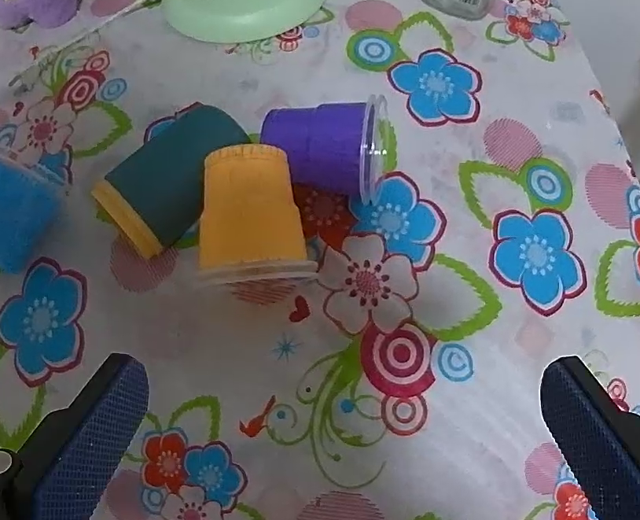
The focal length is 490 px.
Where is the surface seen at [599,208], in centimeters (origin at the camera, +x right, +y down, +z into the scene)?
(23.0, -3.9, 35.1)

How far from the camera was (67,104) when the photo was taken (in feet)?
1.299

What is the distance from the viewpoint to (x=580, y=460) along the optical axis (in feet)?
0.286

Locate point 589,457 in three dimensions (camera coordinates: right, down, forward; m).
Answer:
(0.055, 0.042, 0.083)

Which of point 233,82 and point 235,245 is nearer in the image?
point 235,245

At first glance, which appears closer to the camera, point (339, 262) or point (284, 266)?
point (284, 266)

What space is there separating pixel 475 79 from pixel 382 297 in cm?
22.7

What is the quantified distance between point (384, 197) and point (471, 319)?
0.109m

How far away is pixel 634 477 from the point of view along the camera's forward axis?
6.5cm

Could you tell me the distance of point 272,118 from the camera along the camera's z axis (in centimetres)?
32.1

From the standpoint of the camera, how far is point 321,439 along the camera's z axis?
0.290m

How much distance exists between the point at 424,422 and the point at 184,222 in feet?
0.670

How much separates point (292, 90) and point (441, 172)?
14.4cm

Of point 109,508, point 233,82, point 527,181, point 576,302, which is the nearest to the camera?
point 109,508

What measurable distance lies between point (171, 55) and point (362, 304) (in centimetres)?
29.4

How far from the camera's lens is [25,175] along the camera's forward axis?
0.300 m

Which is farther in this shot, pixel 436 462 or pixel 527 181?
pixel 527 181

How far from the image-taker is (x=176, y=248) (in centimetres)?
33.9

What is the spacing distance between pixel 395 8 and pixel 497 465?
0.421 m

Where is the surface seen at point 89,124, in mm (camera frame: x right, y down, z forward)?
(-207, -116, 384)

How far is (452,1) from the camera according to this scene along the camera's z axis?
16.33 inches

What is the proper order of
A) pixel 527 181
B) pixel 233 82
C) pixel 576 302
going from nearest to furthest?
1. pixel 576 302
2. pixel 527 181
3. pixel 233 82

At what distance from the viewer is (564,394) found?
9.8cm
